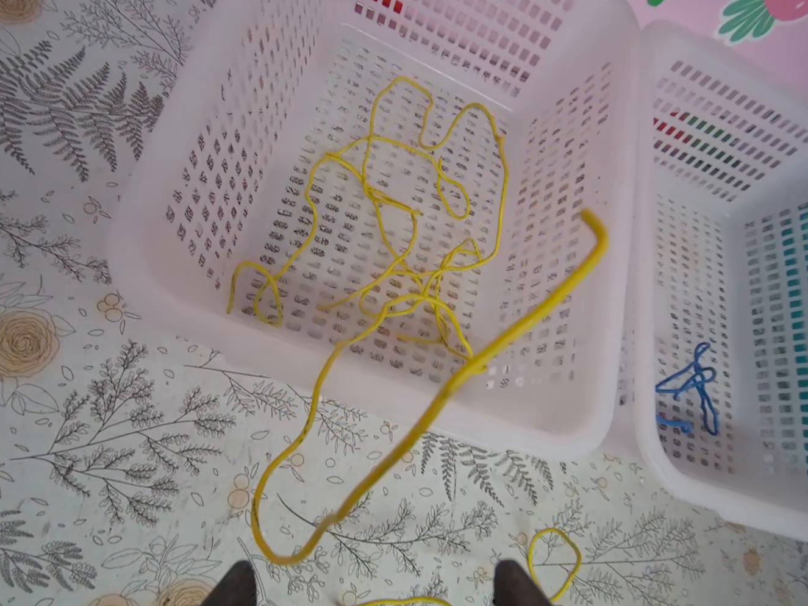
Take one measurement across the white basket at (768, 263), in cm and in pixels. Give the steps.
Real size ~ 35.6 cm
Edges: (717, 45), (802, 538)
Size in pixels = sqrt((802 - 717)**2 + (538 - 45)**2) = 500 px
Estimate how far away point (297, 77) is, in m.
0.316
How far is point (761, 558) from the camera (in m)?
0.367
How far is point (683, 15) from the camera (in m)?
0.374
